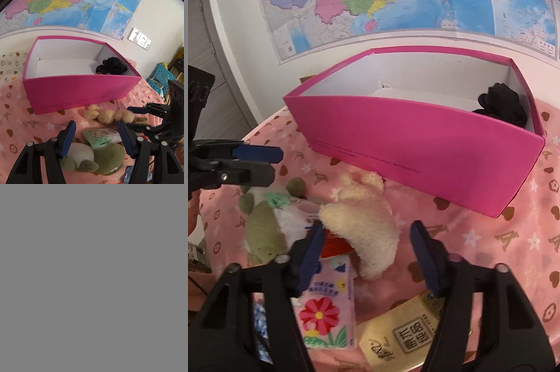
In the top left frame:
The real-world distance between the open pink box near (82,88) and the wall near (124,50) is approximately 0.442 m.
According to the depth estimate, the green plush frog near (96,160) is 0.099 m from the camera.
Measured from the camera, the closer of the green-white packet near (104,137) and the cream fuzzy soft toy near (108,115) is the green-white packet.
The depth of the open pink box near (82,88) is 0.162 m.
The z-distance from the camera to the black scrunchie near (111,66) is 0.287 m.
